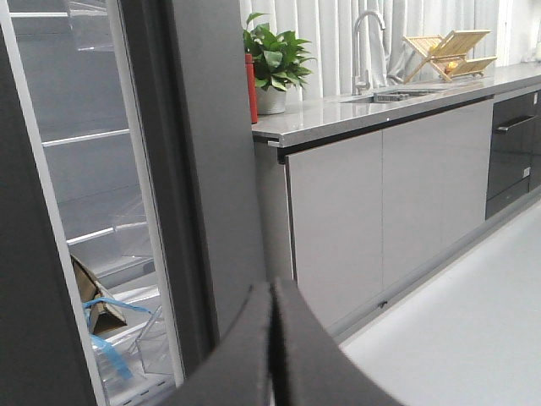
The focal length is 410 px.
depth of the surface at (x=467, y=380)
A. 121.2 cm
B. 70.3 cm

A

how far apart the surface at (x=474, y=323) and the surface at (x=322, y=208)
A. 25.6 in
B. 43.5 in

A

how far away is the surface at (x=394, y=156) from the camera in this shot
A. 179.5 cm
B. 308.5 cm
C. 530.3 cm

A

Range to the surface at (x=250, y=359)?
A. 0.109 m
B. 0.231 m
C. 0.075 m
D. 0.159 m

C

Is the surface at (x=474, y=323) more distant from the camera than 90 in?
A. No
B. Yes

A

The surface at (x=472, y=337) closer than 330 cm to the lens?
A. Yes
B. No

A

